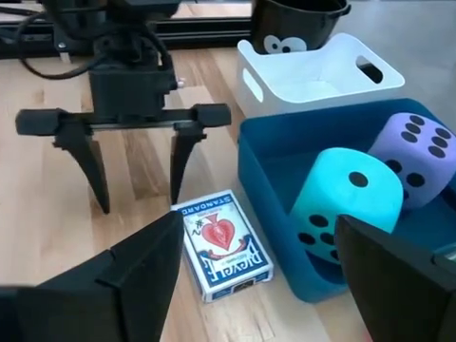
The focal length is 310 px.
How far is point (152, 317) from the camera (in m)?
0.078
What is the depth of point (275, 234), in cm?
28.3
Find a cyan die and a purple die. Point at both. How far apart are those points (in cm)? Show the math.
Cyan die: at (351, 186), depth ≈ 26.1 cm
Purple die: at (417, 146), depth ≈ 30.6 cm
Gap across the image ≈ 9.1 cm
Depth gap = 30.6 - 26.1 = 4.5 cm
Distance = sqrt(gap across the image^2 + depth gap^2) = sqrt(9.1^2 + 4.5^2) = 10.2 cm
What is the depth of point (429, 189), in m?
0.310
